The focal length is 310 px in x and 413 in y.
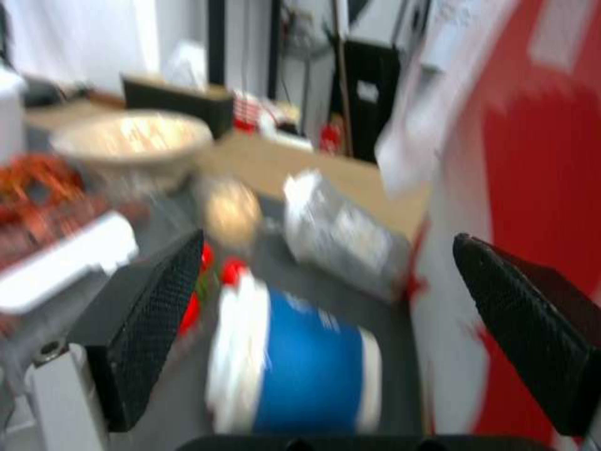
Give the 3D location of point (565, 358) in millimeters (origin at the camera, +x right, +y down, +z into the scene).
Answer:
(62, 24, 71)

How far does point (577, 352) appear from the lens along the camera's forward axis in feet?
0.224

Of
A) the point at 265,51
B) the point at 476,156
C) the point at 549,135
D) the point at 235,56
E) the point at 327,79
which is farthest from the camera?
the point at 327,79

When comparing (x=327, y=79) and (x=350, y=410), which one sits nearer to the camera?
(x=350, y=410)

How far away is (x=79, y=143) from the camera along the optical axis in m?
0.443

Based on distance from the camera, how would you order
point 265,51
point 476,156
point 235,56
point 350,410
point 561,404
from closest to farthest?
point 561,404 → point 476,156 → point 350,410 → point 235,56 → point 265,51

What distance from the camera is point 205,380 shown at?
0.873ft

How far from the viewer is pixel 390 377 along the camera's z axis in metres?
0.291

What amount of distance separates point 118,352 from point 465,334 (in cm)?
18.8

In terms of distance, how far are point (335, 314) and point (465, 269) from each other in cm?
24.0

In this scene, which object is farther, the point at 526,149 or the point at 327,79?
the point at 327,79

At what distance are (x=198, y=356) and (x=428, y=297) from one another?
0.210 metres

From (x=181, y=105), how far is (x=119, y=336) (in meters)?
0.661

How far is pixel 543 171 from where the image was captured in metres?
0.133

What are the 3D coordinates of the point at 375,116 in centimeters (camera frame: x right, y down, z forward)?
(62.5, -69.0, 256.5)

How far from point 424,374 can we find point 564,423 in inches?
7.56

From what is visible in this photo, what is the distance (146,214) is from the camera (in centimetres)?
38.6

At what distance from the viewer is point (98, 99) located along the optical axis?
76.9cm

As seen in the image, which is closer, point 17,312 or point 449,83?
point 449,83

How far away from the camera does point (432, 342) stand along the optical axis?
23.8 cm

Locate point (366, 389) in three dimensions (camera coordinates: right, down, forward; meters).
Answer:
(0.049, 0.093, 0.229)

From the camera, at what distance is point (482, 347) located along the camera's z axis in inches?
6.62

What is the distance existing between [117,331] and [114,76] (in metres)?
0.856
